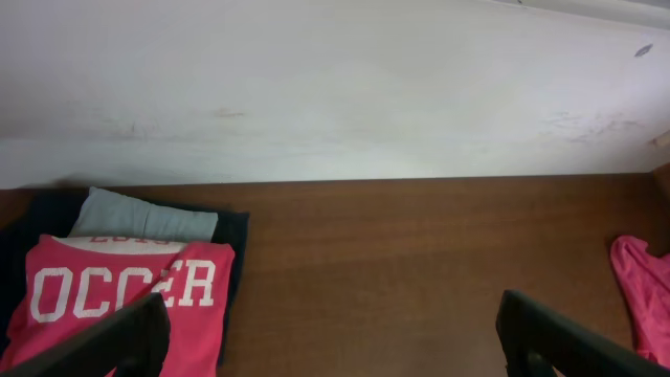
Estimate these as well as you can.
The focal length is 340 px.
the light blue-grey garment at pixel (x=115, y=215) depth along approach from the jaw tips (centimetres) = 27
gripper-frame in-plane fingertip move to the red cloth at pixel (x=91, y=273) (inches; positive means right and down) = [-10, 6]
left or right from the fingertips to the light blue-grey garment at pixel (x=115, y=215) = left
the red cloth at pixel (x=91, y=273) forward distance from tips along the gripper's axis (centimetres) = 20
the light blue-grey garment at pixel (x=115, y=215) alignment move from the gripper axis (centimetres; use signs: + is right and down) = [-26, 13]
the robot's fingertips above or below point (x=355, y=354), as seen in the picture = above
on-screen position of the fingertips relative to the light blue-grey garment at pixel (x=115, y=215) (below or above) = below
